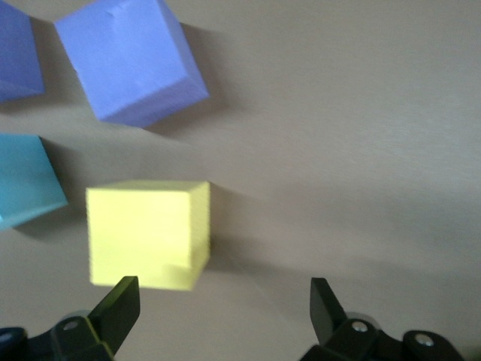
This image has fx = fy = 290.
- Which is it in the photo: is the light blue block at (128, 48) to the left or to the right of the purple block at (20, 73)?
a: left b: right
- b
- Which horizontal direction in the frame leads the yellow foam cube at (149, 229) to the purple block at (20, 73)?
a: left b: right
- a
- quick one: in the image, would the yellow foam cube at (149, 229) go down or up to get to the light blue block at (128, 48)?
a: up b: down
- a
- To land on the purple block at (20, 73), should the yellow foam cube at (149, 229) move up or down on screen?
a: down b: up
- b
